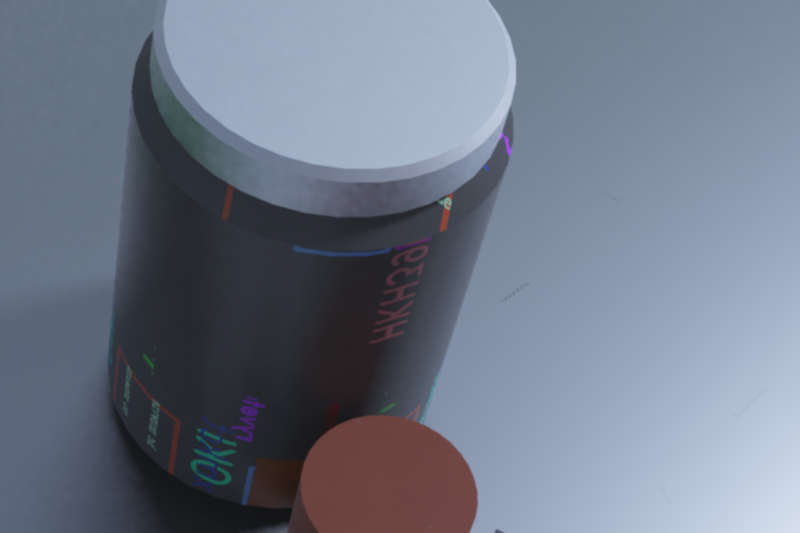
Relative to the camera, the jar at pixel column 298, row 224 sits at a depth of 39cm.
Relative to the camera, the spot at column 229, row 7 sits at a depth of 40cm.
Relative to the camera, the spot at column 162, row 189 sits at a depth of 40cm.
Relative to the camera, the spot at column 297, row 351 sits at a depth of 42cm.
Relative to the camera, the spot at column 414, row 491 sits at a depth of 43cm.
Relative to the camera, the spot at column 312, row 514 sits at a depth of 42cm.
